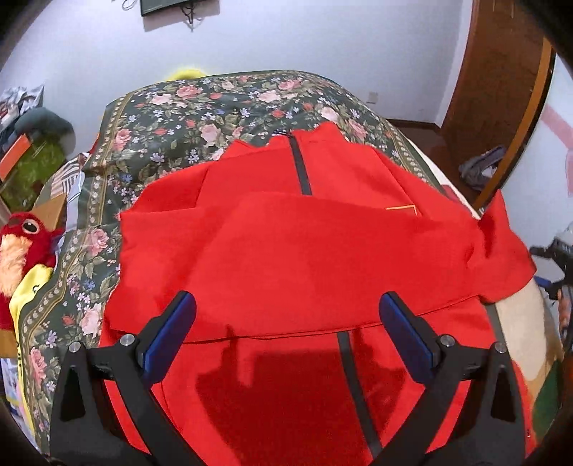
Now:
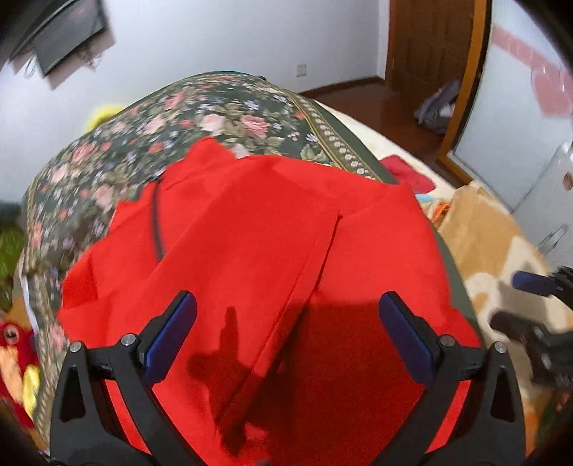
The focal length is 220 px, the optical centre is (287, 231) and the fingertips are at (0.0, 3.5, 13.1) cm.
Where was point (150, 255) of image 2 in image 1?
[292, 184]
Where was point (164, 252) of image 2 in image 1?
[307, 184]
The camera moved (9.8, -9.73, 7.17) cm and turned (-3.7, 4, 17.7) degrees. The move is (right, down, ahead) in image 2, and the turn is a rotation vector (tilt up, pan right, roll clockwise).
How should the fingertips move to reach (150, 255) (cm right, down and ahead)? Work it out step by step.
In image 1: (292, 184)
Lens distortion: too large to triangulate
Depth ≈ 18.1 cm
Right of the camera ≈ -13.1 cm
Down from the camera ≈ 2.3 cm
From the fingertips = (right, down, depth) − fingertips = (-13.1, 2.3, 18.1) − (0.0, 3.5, 13.1) = (-13.1, -1.2, 5.0) cm
Would the fingertips close on that exact spot? no
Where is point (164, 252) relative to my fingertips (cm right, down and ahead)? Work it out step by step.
In image 1: (307, 184)
Lens distortion: too large to triangulate
Depth ≈ 18.0 cm
Right of the camera ≈ -11.3 cm
Down from the camera ≈ 1.9 cm
From the fingertips = (right, down, depth) − fingertips = (-11.3, 1.9, 18.0) − (0.0, 3.5, 13.1) = (-11.3, -1.6, 4.9) cm
Would the fingertips close on that exact spot? no
